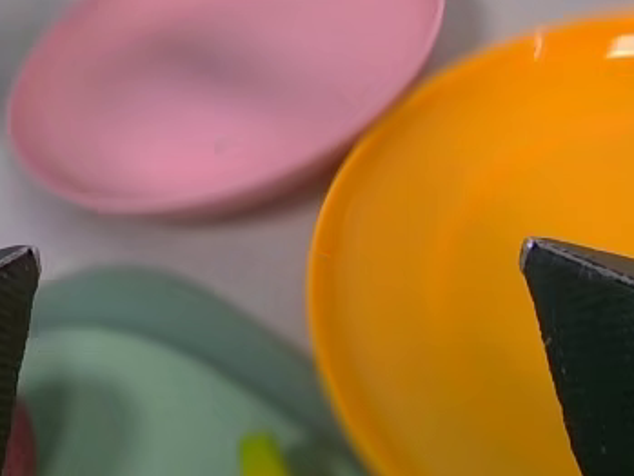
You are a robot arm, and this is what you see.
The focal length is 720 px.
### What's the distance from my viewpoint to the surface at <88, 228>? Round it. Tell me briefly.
From where the picture was taken, the surface at <88, 228> is about 27 centimeters away.

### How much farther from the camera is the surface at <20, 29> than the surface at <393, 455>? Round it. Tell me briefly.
The surface at <20, 29> sits deeper in the scene than the surface at <393, 455>, by 20 centimeters.

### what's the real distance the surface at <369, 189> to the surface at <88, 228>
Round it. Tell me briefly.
As the crow flies, the surface at <369, 189> to the surface at <88, 228> is 11 centimeters.

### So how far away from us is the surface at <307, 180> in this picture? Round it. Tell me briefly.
The surface at <307, 180> has a depth from the camera of 25 centimeters.

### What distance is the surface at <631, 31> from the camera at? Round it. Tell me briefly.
Looking through the camera, the surface at <631, 31> is about 25 centimeters away.

